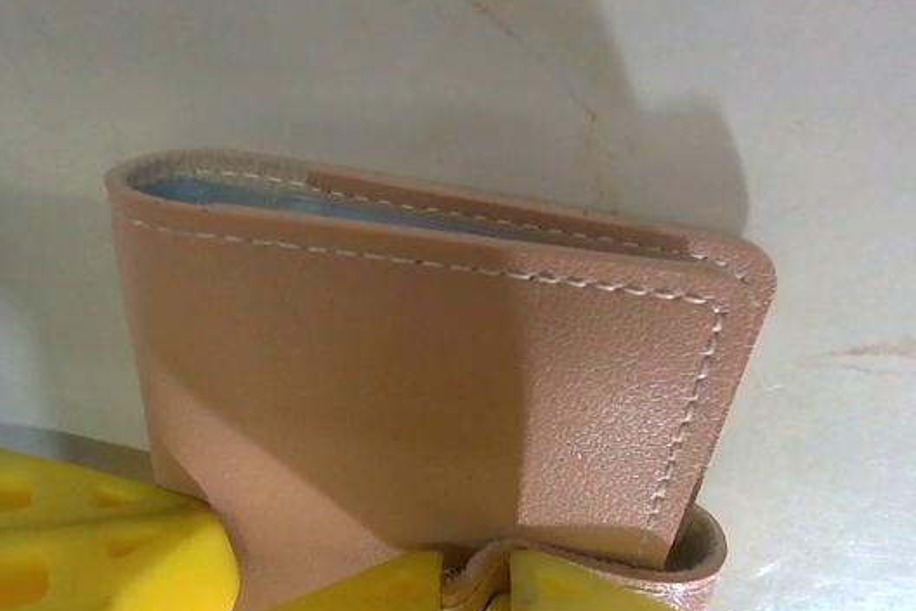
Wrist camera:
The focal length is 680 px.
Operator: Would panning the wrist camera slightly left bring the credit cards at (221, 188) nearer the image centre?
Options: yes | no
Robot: yes
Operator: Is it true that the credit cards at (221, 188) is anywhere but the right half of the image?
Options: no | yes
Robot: yes
